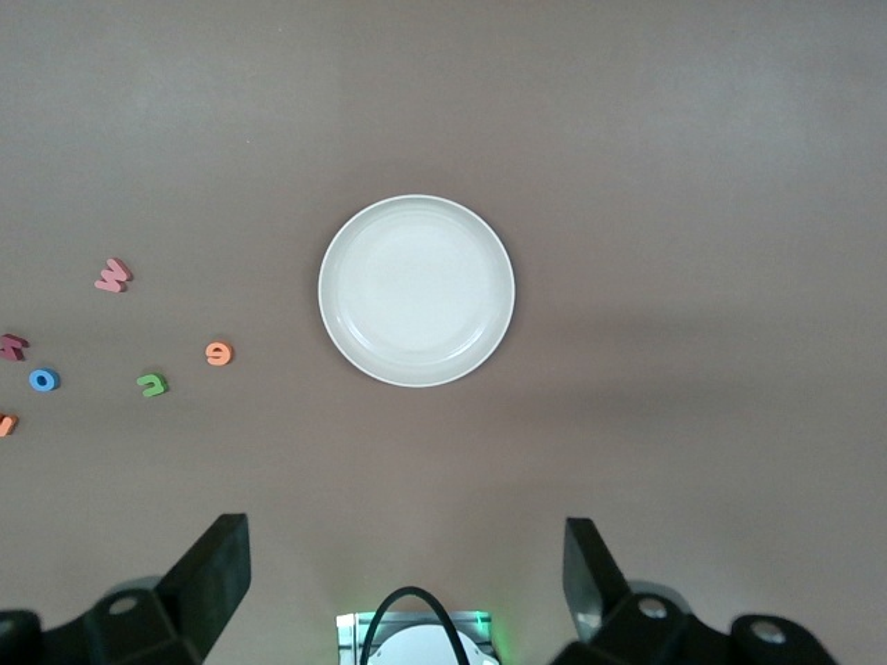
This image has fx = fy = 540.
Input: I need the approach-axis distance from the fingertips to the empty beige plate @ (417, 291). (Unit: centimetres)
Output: approx. 40.9 cm
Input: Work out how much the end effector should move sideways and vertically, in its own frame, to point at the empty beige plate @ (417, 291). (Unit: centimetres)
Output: left: 1.6 cm, then up: 5.8 cm
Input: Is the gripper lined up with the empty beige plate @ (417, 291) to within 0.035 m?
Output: no
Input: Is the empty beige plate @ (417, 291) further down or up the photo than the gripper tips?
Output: up
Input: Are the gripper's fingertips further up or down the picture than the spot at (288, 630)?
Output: up
